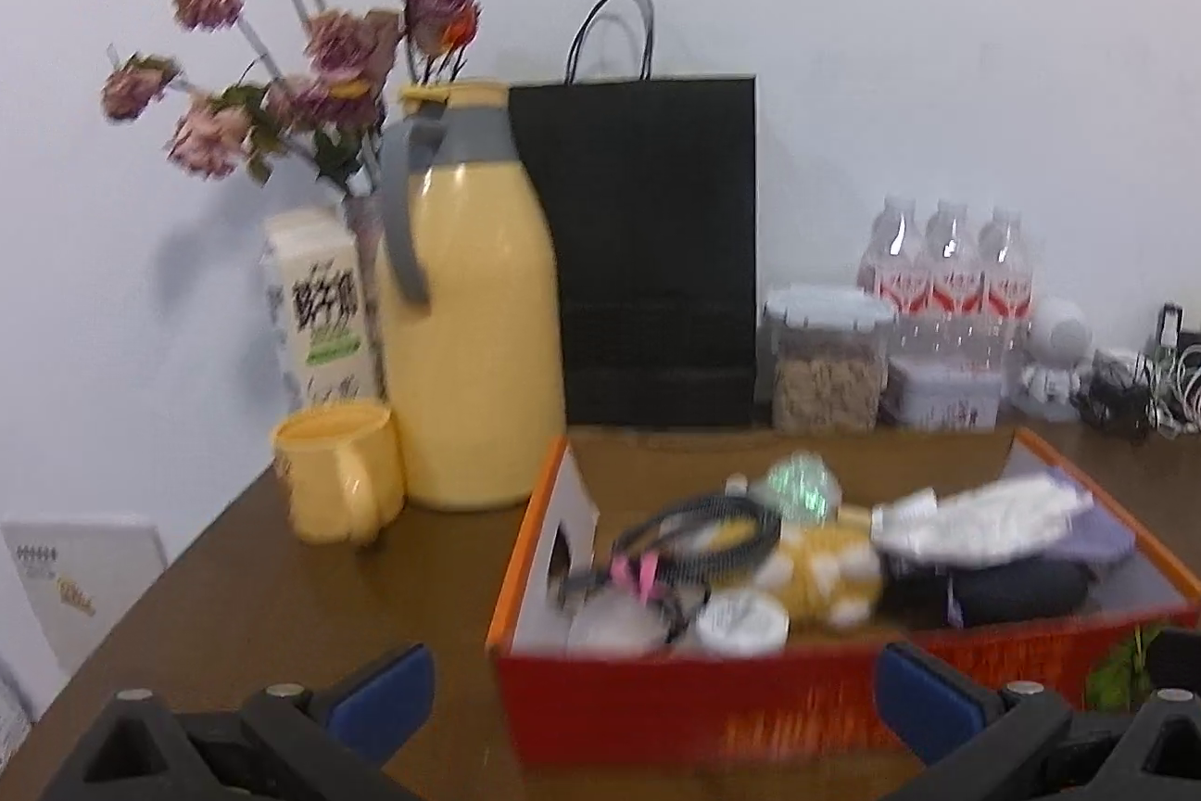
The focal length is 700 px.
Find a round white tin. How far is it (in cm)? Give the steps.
Location: (740, 623)
Edges: (694, 623), (789, 623)
Size in pixels = 789 − 694 = 95 px
Actual size ≈ 4.1 cm
Depth = focal length × actual size ÷ size in pixels = 700 × 4.1 ÷ 95 = 30.2 cm
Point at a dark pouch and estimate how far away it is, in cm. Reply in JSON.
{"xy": [1014, 586], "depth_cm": 29.5}
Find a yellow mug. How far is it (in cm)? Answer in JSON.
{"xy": [337, 470], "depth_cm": 43.7}
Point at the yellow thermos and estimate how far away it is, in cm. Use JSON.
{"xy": [467, 322], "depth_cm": 46.0}
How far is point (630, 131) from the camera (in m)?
0.542
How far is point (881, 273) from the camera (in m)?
0.660
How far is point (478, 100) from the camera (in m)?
0.427
